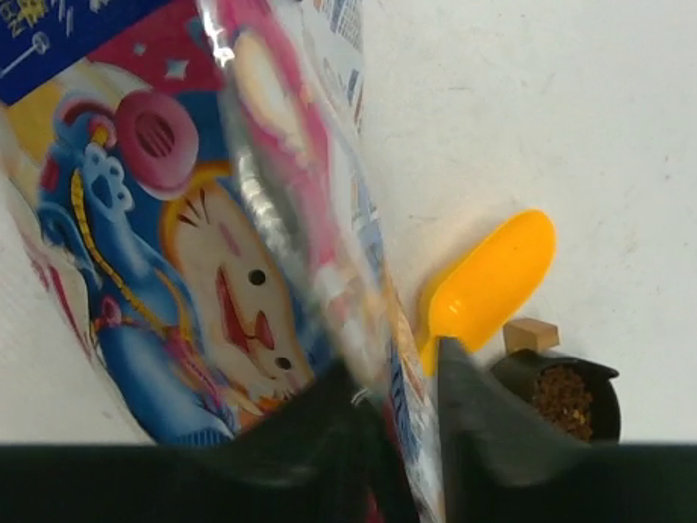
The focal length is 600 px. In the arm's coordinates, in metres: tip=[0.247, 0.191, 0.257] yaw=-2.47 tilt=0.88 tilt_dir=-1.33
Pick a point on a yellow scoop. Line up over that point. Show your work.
Yellow scoop: pixel (471, 296)
Where the gripper would land: (226, 264)
Gap right in the picture ≈ 0.159 m
Gap up in the picture ≈ -0.024 m
Picture right, in the arm's axes = (cos(yaw), sin(yaw)) = (cos(-2.47), sin(-2.47)) = (-0.783, -0.622)
Picture up, in the arm's axes = (-sin(yaw), cos(yaw)) = (0.622, -0.783)
Move = gap right × picture right + gap up × picture up = 0.159 × (-0.783, -0.622) + (-0.024) × (0.622, -0.783) = (-0.139, -0.080) m
Target = tip + move = (0.247, 0.191) + (-0.139, -0.080) = (0.108, 0.111) m
Distance to move = √((-0.139)² + (-0.080)²) = 0.160 m
Lined up before the move (within 0.02 m)? 0.160 ≥ 0.02, so no
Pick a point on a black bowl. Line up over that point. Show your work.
Black bowl: pixel (518, 370)
Where the gripper would land: (226, 264)
Gap right in the picture ≈ 0.202 m
Gap up in the picture ≈ -0.083 m
Picture right, in the arm's axes = (cos(yaw), sin(yaw)) = (cos(-2.47), sin(-2.47)) = (-0.783, -0.622)
Picture up, in the arm's axes = (-sin(yaw), cos(yaw)) = (0.622, -0.783)
Move = gap right × picture right + gap up × picture up = 0.202 × (-0.783, -0.622) + (-0.083) × (0.622, -0.783) = (-0.210, -0.061) m
Target = tip + move = (0.247, 0.191) + (-0.210, -0.061) = (0.037, 0.130) m
Distance to move = √((-0.210)² + (-0.061)²) = 0.219 m
Lined up before the move (within 0.02 m)? 0.219 ≥ 0.02, so no
